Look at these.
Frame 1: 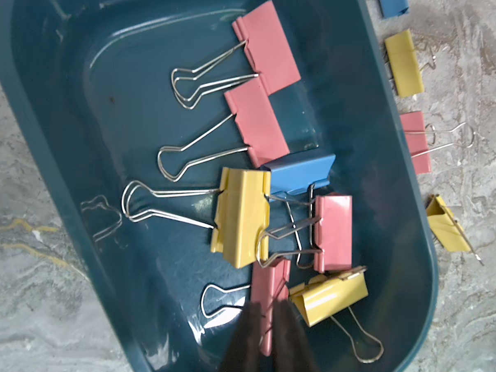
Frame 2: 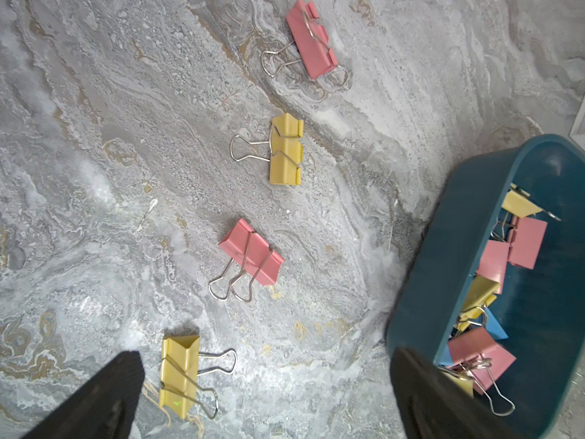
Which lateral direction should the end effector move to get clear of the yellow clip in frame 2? right
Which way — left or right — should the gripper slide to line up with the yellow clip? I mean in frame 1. right
